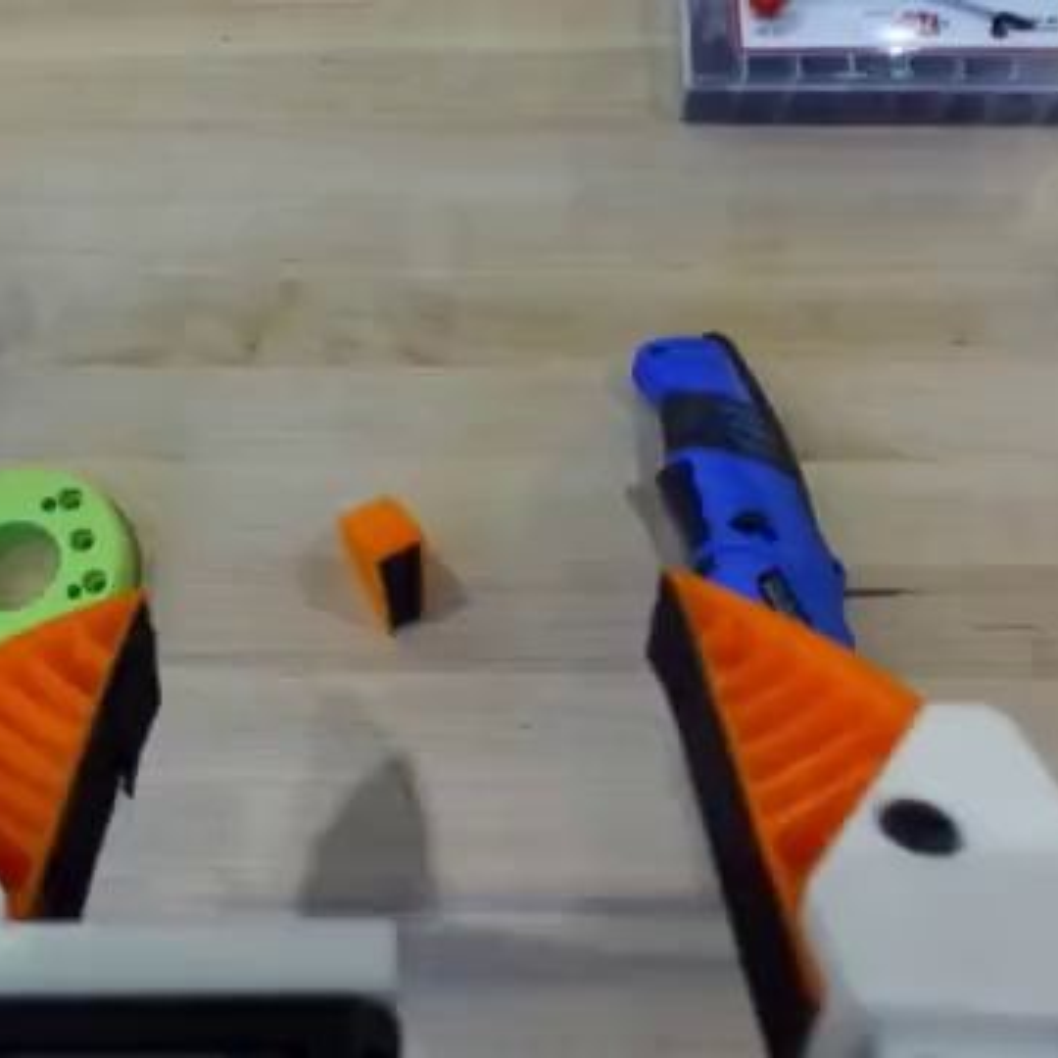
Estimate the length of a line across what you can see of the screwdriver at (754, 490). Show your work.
Real size ≈ 5.1 cm
Endpoints: (673, 525), (800, 472)
Size in pixels = √((800 − 673)² + (525 − 472)²) = 138 px
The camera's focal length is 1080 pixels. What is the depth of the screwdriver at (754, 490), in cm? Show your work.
Distance = focal length × real size ÷ size in pixels = 1080 × 5.1 ÷ 138 = 39.9 cm
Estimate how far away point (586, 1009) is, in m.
0.379
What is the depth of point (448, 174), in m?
0.512
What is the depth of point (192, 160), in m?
0.523
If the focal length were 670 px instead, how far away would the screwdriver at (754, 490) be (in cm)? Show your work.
Distance = focal length × real size ÷ size in pixels = 670 × 5.1 ÷ 138 = 24.8 cm
